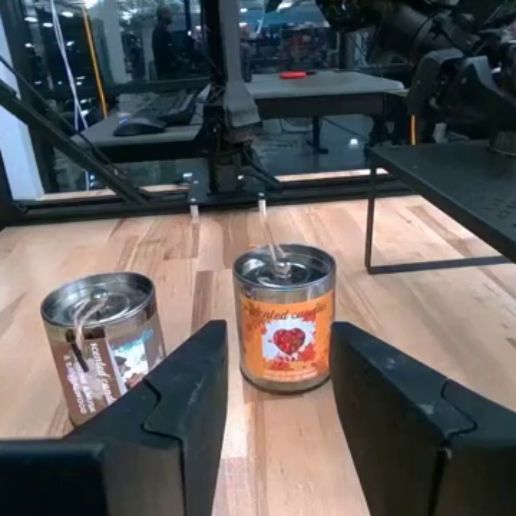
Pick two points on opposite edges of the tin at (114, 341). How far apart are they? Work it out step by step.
Real span ≈ 6.9 cm
Endpoints: (54, 358), (159, 329)
Span in pixels = √((159 − 54)² + (358 − 329)²) = 109 px
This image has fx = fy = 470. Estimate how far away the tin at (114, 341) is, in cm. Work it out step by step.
Depth = focal length × real span / span in pixels = 470 × 6.9 / 109 = 29.8 cm
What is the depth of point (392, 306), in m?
0.464
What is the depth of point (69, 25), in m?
3.085
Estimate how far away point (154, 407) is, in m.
0.065
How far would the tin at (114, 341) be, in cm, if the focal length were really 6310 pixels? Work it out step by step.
Depth = focal length × real span / span in pixels = 6310 × 6.9 / 109 = 399.4 cm
